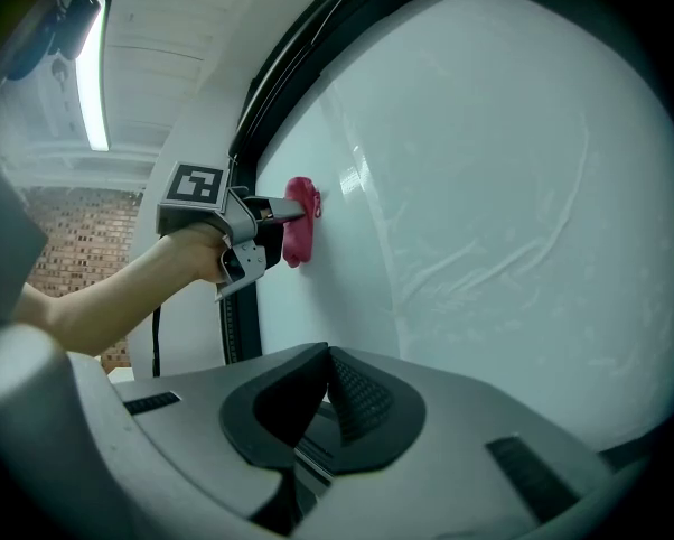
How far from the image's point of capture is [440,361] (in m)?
0.134

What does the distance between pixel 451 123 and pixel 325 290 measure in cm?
26.0

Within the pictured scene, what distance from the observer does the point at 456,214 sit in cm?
13.0

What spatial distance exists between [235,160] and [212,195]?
514 millimetres

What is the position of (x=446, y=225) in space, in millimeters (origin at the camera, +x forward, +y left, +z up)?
(137, -100, 39)

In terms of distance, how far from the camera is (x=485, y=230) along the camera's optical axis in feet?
0.371

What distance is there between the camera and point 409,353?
0.156m

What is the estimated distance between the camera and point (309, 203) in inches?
9.99

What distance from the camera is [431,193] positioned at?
14.4cm

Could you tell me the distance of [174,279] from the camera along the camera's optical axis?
12.7 centimetres

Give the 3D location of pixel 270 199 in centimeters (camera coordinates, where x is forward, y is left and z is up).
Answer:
(20.3, 8.8, 9.3)

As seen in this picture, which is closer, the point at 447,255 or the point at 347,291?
the point at 447,255

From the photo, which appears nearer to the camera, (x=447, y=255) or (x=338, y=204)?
(x=447, y=255)

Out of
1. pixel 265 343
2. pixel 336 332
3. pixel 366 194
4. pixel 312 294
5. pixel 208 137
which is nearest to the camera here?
pixel 366 194

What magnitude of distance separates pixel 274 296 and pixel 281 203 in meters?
0.222

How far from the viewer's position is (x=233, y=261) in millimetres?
167

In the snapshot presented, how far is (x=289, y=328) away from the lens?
316 mm

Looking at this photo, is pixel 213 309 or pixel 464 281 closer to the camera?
pixel 464 281

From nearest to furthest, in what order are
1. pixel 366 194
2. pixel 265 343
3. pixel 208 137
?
pixel 366 194 → pixel 265 343 → pixel 208 137

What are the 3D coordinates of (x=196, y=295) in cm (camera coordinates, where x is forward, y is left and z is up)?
(39.8, 40.3, -7.8)

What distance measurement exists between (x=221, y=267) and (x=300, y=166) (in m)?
0.268

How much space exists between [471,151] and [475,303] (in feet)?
0.447

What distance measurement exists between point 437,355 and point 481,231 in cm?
11.6
